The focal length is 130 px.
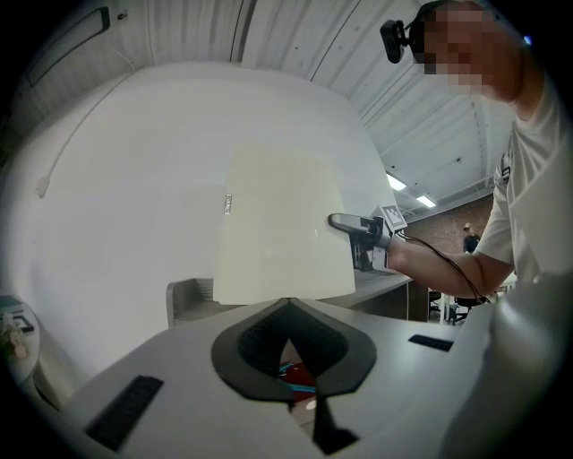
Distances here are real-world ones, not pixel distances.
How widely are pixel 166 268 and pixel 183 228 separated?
0.112 meters

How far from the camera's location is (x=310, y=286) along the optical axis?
0.212 metres

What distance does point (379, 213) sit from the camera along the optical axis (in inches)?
10.28

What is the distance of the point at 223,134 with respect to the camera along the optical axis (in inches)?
16.24

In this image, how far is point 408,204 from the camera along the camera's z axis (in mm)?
3341

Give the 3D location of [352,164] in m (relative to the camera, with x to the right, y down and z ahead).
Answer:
(0.333, -0.326, 0.609)

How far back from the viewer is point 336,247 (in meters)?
0.245

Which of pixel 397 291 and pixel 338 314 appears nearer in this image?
pixel 338 314

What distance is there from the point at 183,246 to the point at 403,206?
5.132m

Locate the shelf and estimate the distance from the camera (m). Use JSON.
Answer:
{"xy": [188, 296], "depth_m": 0.229}

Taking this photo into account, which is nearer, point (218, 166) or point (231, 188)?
point (231, 188)

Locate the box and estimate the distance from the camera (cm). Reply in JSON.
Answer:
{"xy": [277, 224], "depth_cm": 23.6}

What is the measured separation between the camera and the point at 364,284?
15.21 inches

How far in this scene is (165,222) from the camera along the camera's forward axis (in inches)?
11.34

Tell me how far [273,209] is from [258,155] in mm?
123

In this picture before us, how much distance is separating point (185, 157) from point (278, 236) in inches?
16.27

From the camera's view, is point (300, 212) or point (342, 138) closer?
point (300, 212)

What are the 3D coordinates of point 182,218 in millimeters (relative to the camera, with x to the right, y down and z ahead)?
(-277, -27, 306)

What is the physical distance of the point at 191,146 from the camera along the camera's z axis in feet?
1.185
